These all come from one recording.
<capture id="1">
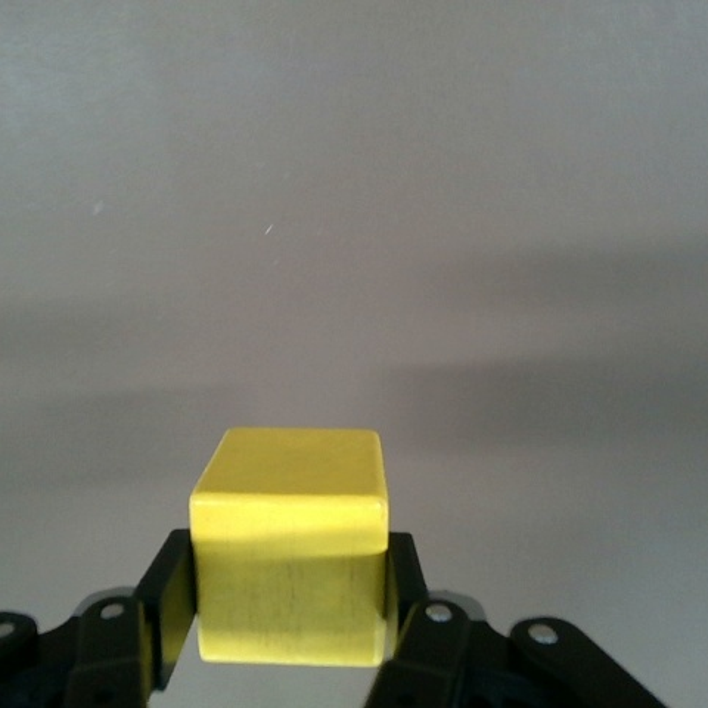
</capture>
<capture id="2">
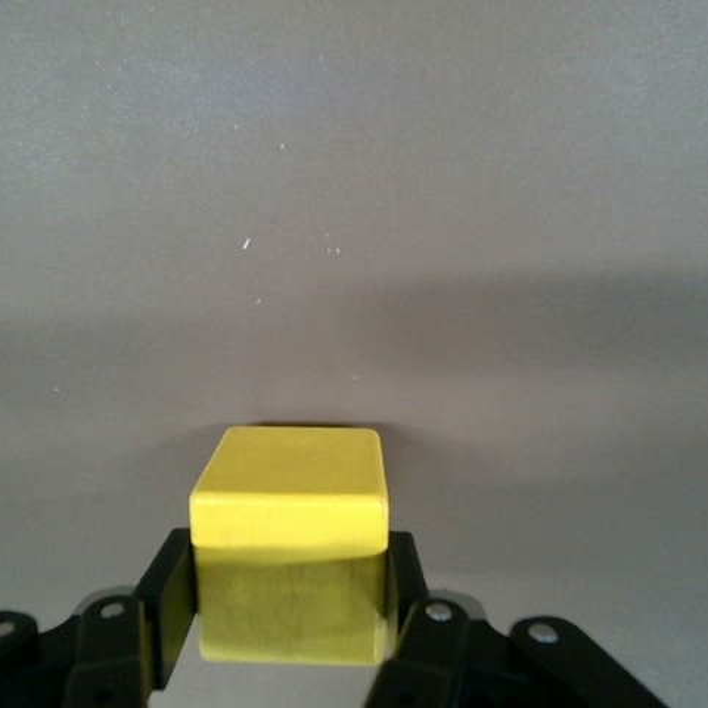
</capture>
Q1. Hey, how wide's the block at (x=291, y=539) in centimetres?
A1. approximately 4.9 cm

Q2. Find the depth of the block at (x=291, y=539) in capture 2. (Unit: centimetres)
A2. approximately 14.1 cm

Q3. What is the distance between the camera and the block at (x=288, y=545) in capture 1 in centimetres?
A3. approximately 14.0 cm

